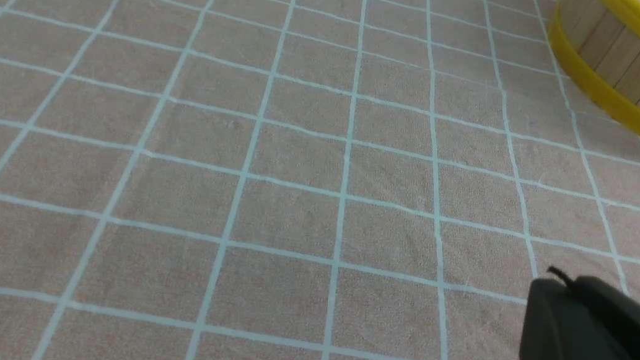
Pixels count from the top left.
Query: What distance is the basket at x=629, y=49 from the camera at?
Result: 34.5 cm
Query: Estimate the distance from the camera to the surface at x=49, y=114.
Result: 26.0 cm
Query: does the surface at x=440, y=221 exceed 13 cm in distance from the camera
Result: Yes
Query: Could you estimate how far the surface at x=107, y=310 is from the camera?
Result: 20.3 cm
